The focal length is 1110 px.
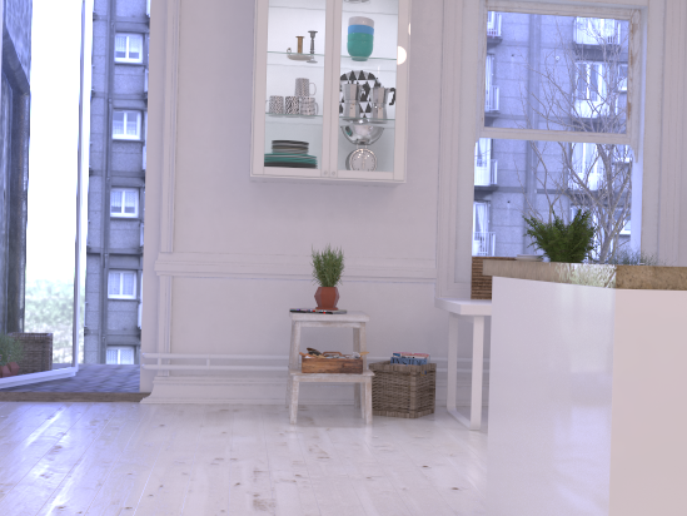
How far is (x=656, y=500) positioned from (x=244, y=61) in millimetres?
4593

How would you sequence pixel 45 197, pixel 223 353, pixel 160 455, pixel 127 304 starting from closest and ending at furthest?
pixel 160 455, pixel 223 353, pixel 45 197, pixel 127 304

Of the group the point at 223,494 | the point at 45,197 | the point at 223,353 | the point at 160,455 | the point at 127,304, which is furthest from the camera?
the point at 127,304

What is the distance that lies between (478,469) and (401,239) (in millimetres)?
2132

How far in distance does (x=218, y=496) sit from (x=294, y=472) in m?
0.49

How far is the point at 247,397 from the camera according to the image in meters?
6.21

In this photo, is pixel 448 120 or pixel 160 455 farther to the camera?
pixel 448 120

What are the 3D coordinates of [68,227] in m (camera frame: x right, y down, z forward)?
(-1.71, -0.19, 7.06)

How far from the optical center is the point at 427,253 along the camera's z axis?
633 centimetres

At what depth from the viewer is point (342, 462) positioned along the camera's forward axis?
451 centimetres

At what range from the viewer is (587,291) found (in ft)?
7.28

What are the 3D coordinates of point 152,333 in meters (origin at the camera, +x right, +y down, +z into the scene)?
(-1.06, 0.42, 6.25)

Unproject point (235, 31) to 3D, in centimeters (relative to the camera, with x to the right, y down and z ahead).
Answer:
(-59, -125, 623)

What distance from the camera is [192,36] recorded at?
20.4 feet

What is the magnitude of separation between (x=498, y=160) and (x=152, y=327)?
14.6ft

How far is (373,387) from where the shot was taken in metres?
5.88

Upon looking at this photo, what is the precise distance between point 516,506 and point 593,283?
2.64ft

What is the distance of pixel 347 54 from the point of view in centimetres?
589

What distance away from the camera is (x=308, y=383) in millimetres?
6262

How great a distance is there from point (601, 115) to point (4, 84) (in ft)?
11.4

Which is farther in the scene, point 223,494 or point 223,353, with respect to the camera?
point 223,353

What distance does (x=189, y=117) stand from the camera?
621cm
